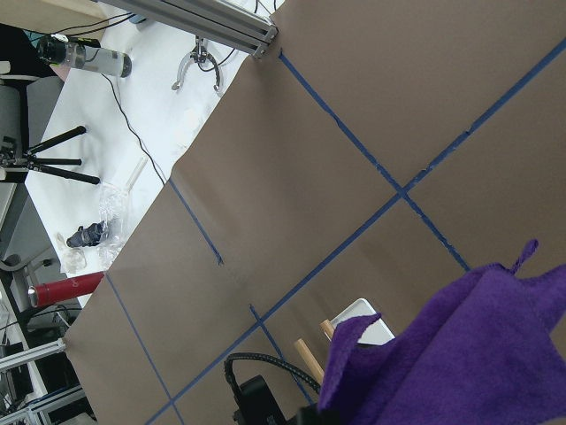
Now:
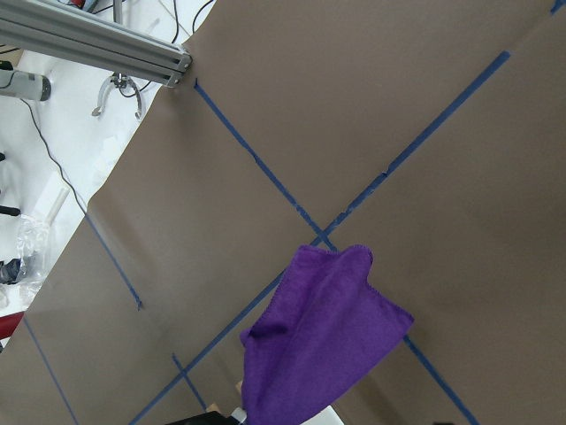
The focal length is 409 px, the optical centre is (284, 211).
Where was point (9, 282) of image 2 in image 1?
[90, 244]
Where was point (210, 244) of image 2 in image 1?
[290, 203]
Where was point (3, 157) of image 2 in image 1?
[84, 130]
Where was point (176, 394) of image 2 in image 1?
[252, 341]
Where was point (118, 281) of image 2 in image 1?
[199, 239]
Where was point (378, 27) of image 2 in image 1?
out of view
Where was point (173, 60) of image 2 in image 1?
[262, 31]
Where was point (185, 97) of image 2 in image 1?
[269, 67]
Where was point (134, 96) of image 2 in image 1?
[213, 70]
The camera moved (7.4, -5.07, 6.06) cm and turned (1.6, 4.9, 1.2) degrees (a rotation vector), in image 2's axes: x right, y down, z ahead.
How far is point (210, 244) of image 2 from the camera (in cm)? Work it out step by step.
Same point in image 1: (290, 203)
Lens distortion: small
Corrected for the turn = (290, 203) rotated by (-1.6, -4.9, -1.2) degrees = (255, 215)
Shift in x = 255 - 210 = 45 px
Pixels from centre = 255 - 284 = -29 px
Depth = (focal length · move right - pixels from centre · move ahead) / shift = (409 · 7.4 - (-29) · 6.06) / 45 = (3026.6 - (-175.74)) / 45 = 3202.34 / 45 = 71.2 cm
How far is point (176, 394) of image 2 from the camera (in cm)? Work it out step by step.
Same point in image 1: (252, 341)
Lens distortion: small
Corrected for the turn = (252, 341) rotated by (-1.6, -4.9, -1.2) degrees = (219, 356)
Shift in x = 219 - 176 = 43 px
Pixels from centre = 219 - 284 = -65 px
Depth = (focal length · move right - pixels from centre · move ahead) / shift = (409 · 7.4 - (-65) · 6.06) / 43 = (3026.6 - (-393.9)) / 43 = 3420.5 / 43 = 79.5 cm
